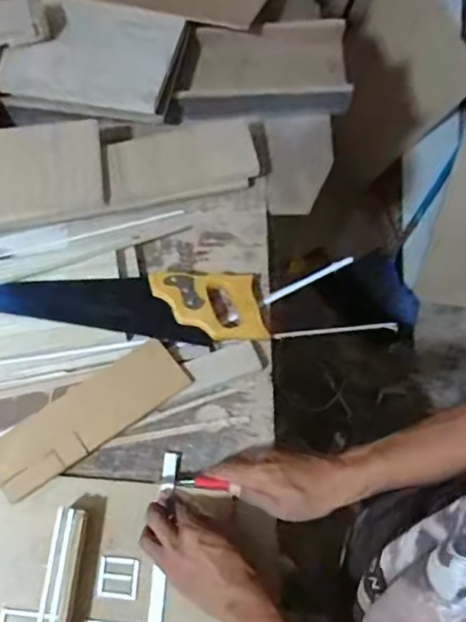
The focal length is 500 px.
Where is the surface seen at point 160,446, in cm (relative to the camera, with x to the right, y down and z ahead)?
(-9.0, 16.7, 59.4)

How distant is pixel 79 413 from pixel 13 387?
9.15 inches

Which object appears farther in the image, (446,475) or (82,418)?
(82,418)

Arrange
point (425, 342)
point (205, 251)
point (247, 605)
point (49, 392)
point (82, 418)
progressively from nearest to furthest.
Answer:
point (247, 605), point (49, 392), point (205, 251), point (82, 418), point (425, 342)

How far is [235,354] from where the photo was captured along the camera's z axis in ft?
2.132

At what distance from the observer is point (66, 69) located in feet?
2.627

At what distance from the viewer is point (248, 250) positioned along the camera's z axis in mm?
747

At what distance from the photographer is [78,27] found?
0.827 meters

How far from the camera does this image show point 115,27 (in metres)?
0.835

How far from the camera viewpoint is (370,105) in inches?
70.45

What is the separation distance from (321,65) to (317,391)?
2.808 ft

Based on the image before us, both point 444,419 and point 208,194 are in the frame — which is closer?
point 444,419

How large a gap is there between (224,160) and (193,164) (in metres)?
0.047

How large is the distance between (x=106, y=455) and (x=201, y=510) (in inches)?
5.26

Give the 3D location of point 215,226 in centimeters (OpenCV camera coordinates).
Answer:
(-3.2, -11.6, 76.3)

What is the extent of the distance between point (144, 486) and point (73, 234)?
37.4 cm

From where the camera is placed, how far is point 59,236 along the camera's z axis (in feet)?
2.376

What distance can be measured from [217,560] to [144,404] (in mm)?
416

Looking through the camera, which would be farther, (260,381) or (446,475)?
(260,381)

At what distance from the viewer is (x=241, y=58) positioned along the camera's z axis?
906mm

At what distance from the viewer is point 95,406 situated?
0.832 meters

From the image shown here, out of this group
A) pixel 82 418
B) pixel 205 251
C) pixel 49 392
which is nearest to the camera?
pixel 49 392

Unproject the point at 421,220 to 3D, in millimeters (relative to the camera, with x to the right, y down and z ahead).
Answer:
(533, -245, 1669)
